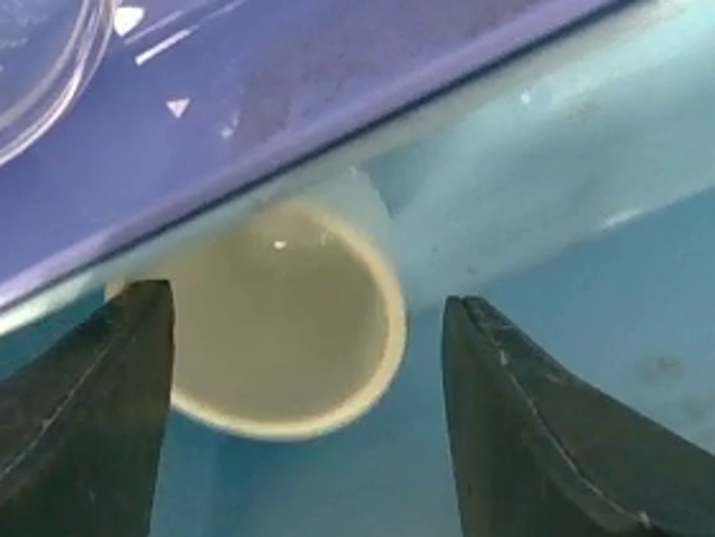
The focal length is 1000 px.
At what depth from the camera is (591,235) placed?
18.9cm

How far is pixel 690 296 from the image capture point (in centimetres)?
15.8

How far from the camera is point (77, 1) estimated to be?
161 millimetres

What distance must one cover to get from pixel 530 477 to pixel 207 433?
0.094 m

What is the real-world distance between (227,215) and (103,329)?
0.031 m

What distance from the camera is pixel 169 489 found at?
16.2cm

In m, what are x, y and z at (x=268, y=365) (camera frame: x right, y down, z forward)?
(-0.014, 0.015, 0.157)

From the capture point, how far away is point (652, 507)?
0.073 metres

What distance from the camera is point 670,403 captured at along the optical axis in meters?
0.145

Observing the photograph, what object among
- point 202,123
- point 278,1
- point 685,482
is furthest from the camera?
point 278,1

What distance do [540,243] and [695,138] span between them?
33mm

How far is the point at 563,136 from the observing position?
179 millimetres

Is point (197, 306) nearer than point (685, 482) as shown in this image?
No

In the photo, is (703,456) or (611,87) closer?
(703,456)

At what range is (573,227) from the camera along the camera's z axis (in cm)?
18.9

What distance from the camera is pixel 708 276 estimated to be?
6.27 inches

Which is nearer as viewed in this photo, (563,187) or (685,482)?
(685,482)

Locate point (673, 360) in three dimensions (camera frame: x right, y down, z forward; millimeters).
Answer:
(46, 13, 150)

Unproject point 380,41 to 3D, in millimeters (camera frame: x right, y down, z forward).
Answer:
(2, -24, 104)

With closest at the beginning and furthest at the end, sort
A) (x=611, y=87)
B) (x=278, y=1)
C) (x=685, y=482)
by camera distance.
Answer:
(x=685, y=482), (x=278, y=1), (x=611, y=87)

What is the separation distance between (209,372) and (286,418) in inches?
0.54

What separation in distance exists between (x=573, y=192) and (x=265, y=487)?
7.7 centimetres

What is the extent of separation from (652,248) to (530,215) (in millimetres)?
24
